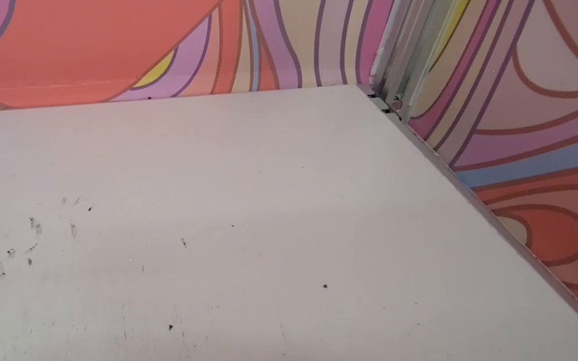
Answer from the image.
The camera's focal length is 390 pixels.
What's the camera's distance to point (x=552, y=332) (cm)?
~25.1 centimeters
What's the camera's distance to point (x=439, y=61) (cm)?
~46.0 centimeters
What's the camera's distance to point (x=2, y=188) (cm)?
~24.4 centimeters
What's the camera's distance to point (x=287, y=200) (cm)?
~29.2 centimeters
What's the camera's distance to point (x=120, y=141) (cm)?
~31.2 centimeters
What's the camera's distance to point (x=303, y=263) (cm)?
~25.0 centimeters
